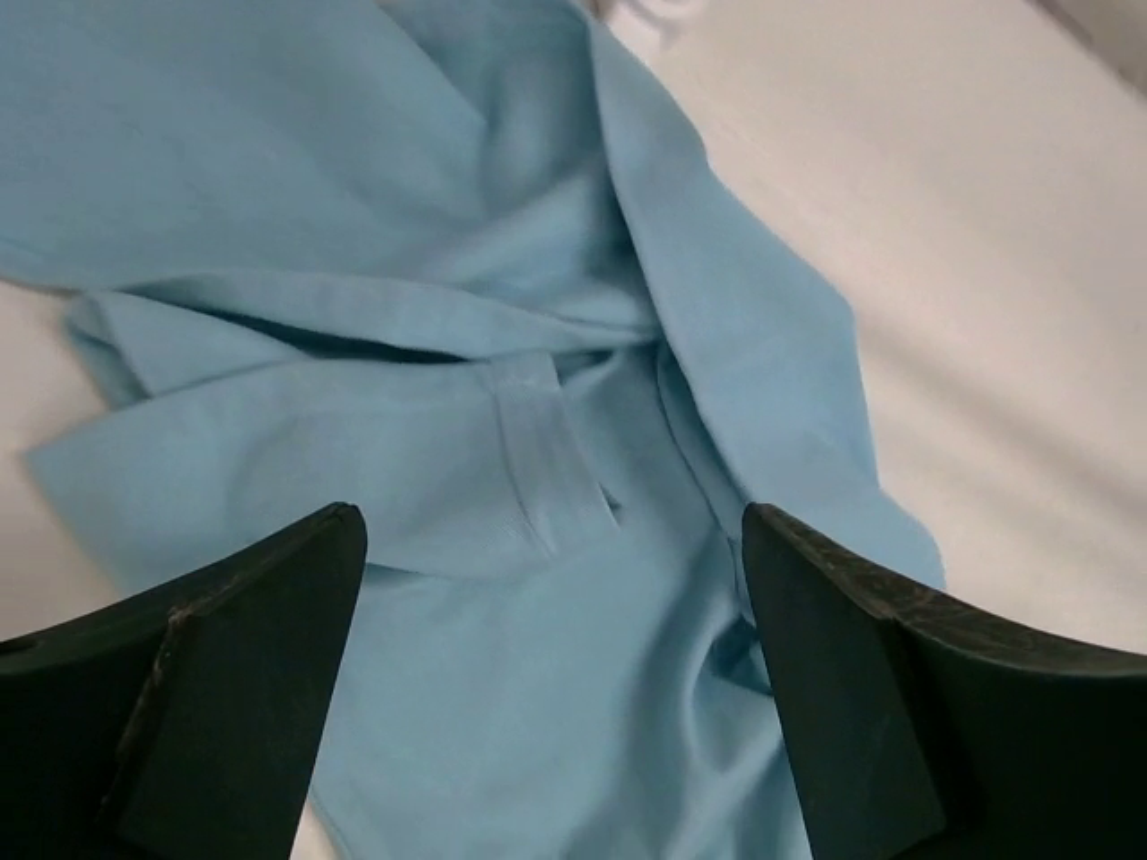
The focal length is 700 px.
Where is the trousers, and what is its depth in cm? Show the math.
Position in the image: (538, 197)
Opposite edges: (70, 430), (870, 430)
Apparent span = 870 − 70 = 800 px
Actual span ≈ 38.8 cm
Depth = focal length × actual span / apparent span = 700 × 38.8 / 800 = 33.9 cm
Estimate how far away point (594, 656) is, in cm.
36.3
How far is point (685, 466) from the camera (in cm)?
36.1
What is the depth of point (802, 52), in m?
0.40
